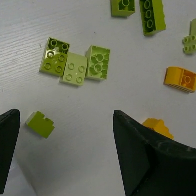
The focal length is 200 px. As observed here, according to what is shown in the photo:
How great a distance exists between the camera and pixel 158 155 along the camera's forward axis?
0.244 ft

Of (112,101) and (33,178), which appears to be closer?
(33,178)

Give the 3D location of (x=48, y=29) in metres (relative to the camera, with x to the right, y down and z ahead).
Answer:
(-0.073, -0.101, 0.281)

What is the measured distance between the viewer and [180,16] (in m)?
0.39

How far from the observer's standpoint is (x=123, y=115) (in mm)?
131

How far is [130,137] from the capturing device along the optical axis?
0.11 metres

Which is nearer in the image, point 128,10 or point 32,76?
point 32,76

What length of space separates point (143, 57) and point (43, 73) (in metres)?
0.18

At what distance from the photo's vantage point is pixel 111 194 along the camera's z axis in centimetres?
33.3

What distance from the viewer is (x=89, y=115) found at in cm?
31.2

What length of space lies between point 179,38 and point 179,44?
0.034 feet

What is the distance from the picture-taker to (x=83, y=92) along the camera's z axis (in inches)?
12.06

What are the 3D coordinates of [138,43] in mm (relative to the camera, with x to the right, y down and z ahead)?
(69, -95, 347)

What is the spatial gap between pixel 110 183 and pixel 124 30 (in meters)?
0.26

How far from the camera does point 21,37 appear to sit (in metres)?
0.26

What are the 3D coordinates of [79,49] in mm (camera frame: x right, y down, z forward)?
(-30, -75, 302)

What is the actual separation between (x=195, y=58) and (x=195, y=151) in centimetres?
37.3

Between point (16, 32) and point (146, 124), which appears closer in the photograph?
point (16, 32)

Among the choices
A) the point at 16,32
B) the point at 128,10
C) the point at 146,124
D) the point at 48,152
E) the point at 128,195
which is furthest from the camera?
the point at 146,124

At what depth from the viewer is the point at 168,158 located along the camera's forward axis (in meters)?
0.07

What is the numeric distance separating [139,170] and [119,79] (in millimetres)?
249

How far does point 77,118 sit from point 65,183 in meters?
0.10

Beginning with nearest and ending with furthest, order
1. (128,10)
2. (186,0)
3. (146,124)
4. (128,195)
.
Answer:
(128,195), (128,10), (146,124), (186,0)
